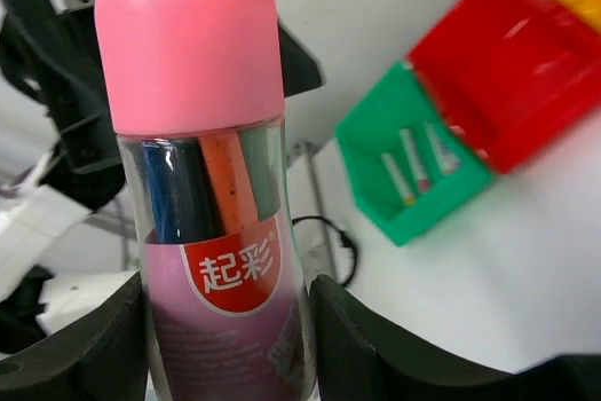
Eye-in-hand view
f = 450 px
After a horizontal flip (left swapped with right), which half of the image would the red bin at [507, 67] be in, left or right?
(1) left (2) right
(1) left
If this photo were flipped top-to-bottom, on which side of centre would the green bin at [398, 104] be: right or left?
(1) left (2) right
(2) right
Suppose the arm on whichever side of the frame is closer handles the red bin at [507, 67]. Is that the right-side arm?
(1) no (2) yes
(2) yes
